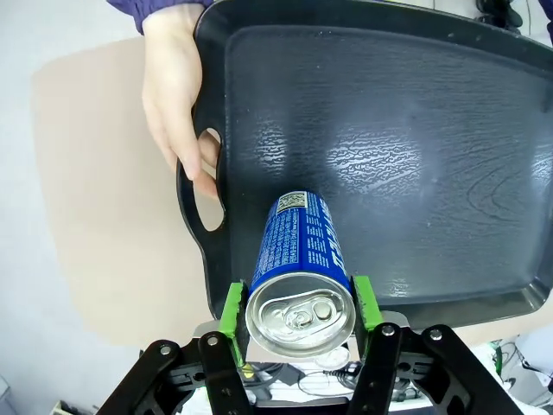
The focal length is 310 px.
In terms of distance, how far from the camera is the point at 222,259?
303 millimetres

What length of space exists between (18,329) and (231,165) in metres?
2.515

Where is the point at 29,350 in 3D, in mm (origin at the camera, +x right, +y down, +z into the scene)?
(-1926, 1092, 1717)

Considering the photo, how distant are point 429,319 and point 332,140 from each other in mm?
208

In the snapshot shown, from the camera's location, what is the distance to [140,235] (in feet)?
1.621

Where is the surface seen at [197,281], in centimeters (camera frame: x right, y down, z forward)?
(-13.5, 12.1, 51.8)

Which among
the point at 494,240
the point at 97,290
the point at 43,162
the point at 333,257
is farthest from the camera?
the point at 97,290

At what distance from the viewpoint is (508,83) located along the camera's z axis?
21.8 cm

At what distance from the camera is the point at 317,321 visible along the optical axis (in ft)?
0.420

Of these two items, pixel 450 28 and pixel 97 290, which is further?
pixel 97 290

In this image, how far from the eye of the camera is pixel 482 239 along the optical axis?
272 millimetres

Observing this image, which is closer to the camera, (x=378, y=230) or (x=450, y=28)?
(x=450, y=28)

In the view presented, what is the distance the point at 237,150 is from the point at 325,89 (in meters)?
0.093

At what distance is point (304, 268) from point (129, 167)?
415 millimetres

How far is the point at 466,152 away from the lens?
24.5cm

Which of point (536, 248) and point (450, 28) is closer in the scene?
point (450, 28)

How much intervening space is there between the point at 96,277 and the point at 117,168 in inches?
9.20

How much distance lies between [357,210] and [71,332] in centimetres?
202.3

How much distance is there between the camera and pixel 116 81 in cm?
40.8

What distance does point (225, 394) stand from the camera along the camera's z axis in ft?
0.266

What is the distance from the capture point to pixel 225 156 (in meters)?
0.273

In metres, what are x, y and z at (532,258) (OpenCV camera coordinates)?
(0.307, 0.056, 0.281)

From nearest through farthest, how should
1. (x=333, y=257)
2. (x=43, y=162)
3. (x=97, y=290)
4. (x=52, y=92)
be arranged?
(x=333, y=257) → (x=52, y=92) → (x=43, y=162) → (x=97, y=290)
